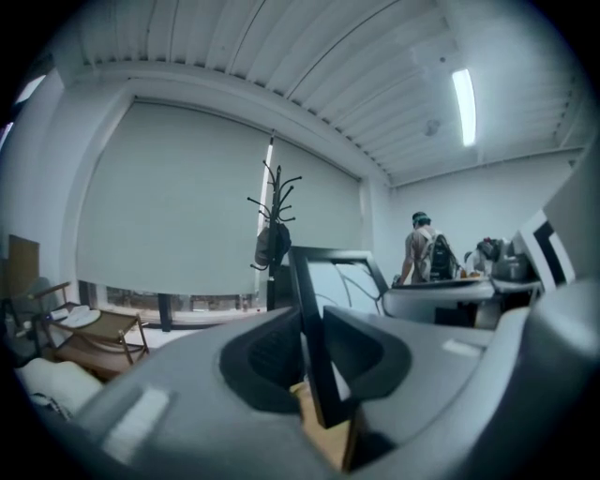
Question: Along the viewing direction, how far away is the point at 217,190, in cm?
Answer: I'd say 105 centimeters.

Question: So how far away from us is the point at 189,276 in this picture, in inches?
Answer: Close to 35 inches.

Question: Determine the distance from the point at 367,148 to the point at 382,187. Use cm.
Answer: Close to 86 centimeters.

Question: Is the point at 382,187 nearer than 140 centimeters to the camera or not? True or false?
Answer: False

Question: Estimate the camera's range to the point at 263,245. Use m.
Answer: About 0.85 meters from the camera.

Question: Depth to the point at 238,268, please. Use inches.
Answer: Close to 44 inches.

